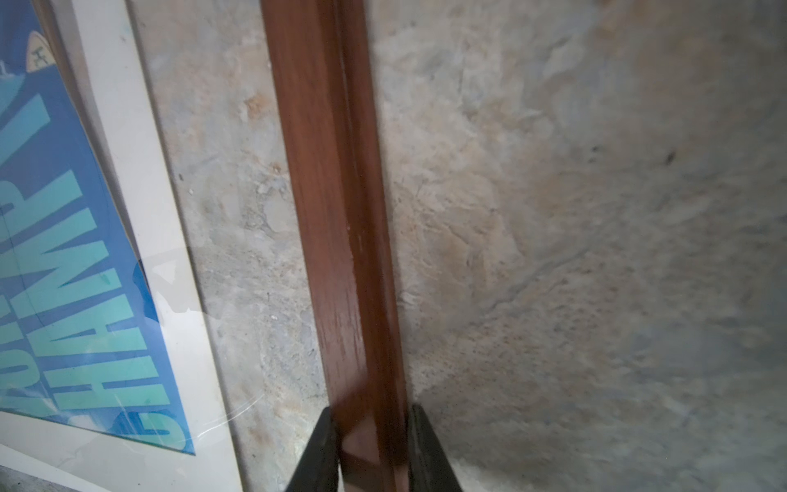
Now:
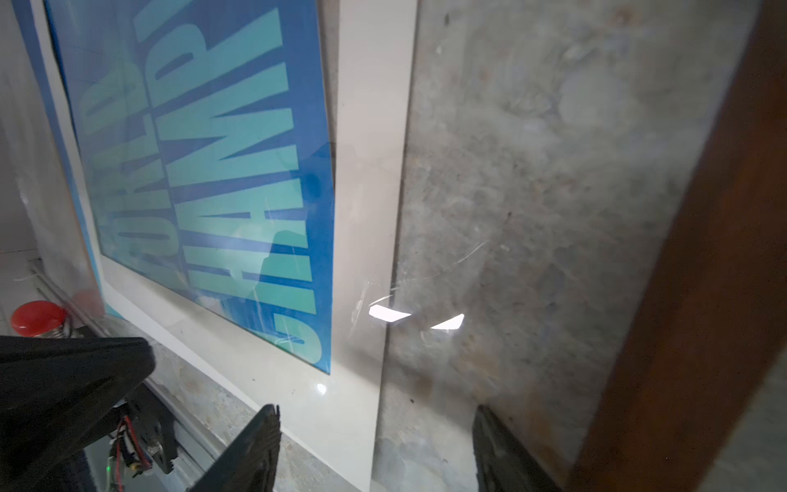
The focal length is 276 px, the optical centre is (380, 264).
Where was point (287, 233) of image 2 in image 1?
[128, 340]
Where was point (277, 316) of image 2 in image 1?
[141, 415]
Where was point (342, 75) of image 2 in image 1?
[133, 212]
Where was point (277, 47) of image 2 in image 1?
[79, 197]
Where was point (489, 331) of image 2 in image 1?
[287, 380]
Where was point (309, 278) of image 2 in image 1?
[155, 374]
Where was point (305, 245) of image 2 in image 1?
[144, 347]
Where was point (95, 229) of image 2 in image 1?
out of view
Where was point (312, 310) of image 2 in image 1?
[167, 401]
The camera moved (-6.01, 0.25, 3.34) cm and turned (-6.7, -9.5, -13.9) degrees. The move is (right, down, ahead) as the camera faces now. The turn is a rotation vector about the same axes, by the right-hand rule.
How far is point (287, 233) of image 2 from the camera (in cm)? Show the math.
In image 1: (128, 340)
Lens distortion: small
Without the rotation = (128, 340) rotated by (6.7, 9.5, 13.9) degrees = (198, 251)
Shift in x = 198 - 287 = -89 px
Pixels from centre = 198 - 380 = -182 px
Depth = (focal length * move right - pixels from centre * move ahead) / shift = (276 * (-6.01) - (-182) * 3.34) / (-89) = (-1658.76 - (-607.88)) / (-89) = -1050.88 / (-89) = 11.8 cm
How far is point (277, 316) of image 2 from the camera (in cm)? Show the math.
In image 1: (141, 415)
Lens distortion: small, but non-square pixels can throw off triangulation
Estimated depth ~ 13.8 cm
